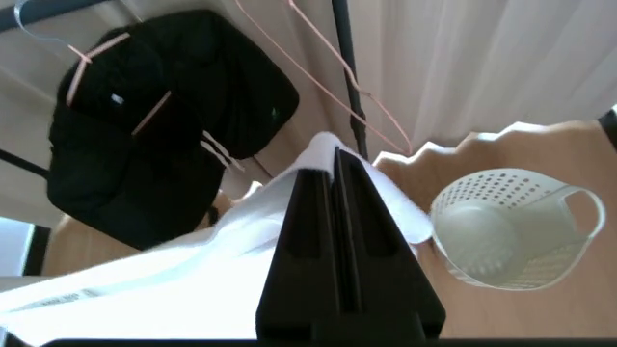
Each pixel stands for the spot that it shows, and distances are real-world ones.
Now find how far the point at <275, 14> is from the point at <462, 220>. 106.4 cm
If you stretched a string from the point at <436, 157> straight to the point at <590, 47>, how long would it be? 64.7 cm
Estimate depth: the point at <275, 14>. 69.1 cm
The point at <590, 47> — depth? 87.6 cm
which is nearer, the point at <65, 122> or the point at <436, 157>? the point at <65, 122>
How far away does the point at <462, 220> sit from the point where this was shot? 127.1 cm
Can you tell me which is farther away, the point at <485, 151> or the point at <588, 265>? the point at <485, 151>
